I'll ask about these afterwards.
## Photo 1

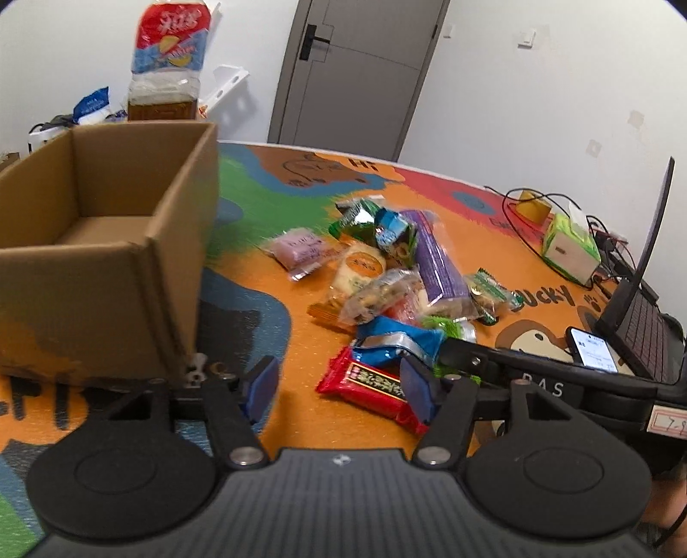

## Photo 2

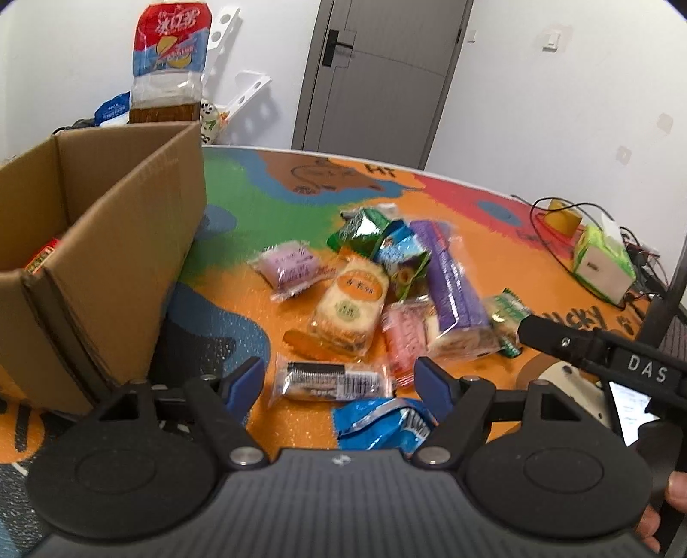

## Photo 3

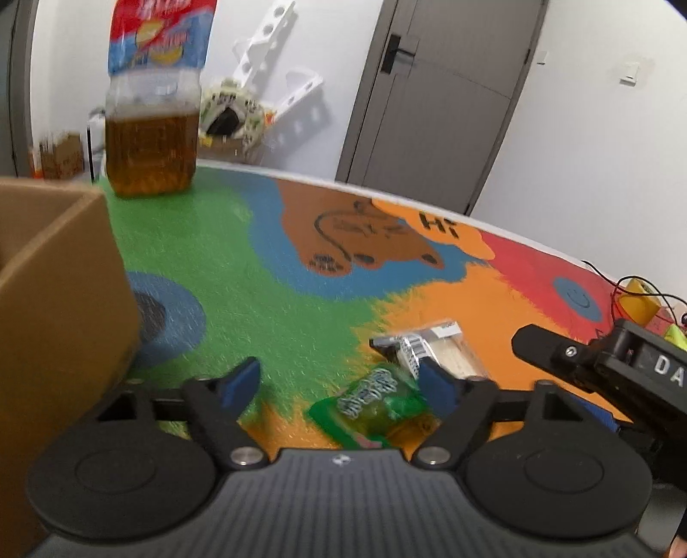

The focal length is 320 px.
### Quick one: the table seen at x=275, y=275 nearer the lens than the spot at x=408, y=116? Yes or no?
Yes.

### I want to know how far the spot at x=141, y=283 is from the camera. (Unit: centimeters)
19.7 centimeters.

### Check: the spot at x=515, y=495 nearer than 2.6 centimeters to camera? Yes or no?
No.

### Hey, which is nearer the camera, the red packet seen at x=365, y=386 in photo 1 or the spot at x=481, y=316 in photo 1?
The red packet seen at x=365, y=386 in photo 1.

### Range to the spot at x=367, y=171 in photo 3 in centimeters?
172.9 centimeters.

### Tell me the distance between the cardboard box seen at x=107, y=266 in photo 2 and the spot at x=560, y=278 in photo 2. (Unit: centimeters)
46.3 centimeters.

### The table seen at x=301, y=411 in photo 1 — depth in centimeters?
17.0 centimeters.

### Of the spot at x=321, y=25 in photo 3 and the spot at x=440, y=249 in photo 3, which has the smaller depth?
The spot at x=440, y=249 in photo 3.

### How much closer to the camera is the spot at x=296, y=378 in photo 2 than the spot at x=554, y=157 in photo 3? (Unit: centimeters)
92.0 centimeters.

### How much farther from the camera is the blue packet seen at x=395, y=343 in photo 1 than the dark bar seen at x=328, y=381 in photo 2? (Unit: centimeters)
2.7 centimeters.

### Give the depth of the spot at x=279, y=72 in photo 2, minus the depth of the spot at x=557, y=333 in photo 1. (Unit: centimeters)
117.0 centimeters.

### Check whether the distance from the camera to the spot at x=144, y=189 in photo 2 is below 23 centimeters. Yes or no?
Yes.

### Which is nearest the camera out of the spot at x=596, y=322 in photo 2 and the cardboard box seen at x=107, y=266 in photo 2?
The cardboard box seen at x=107, y=266 in photo 2.

